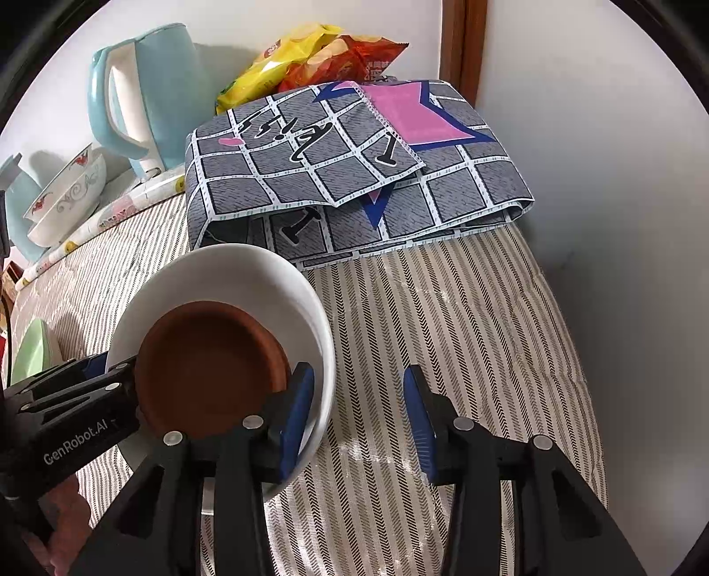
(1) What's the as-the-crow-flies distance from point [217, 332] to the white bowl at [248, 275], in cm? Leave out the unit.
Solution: 3
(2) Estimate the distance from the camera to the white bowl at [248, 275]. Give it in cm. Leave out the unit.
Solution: 12
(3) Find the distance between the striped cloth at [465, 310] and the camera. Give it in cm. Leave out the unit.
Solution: 16
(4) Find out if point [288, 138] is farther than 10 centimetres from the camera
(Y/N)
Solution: Y
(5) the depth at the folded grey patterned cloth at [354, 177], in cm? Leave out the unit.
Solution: 18
